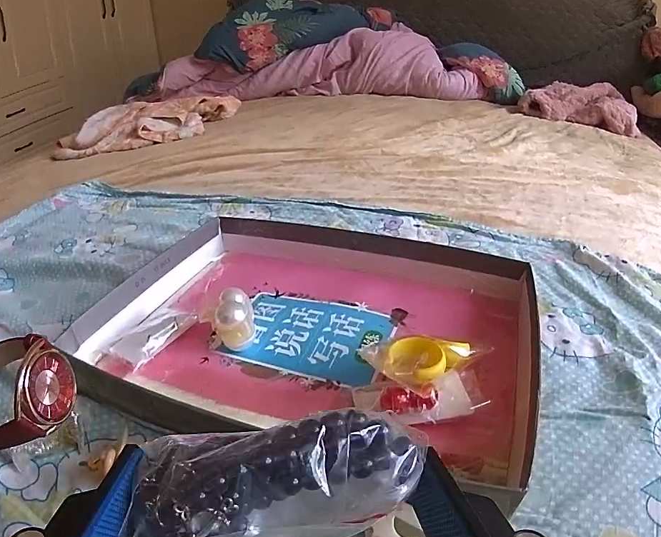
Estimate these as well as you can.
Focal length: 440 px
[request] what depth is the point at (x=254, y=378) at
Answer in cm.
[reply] 27.8 cm.
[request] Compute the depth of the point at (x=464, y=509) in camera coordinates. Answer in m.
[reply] 0.078 m.
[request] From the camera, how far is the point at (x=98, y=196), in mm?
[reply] 640 mm.
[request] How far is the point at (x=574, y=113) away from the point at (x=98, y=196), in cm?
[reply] 136.3 cm.
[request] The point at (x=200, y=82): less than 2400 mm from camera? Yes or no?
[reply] Yes.
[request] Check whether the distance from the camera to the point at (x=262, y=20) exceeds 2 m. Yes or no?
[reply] No.
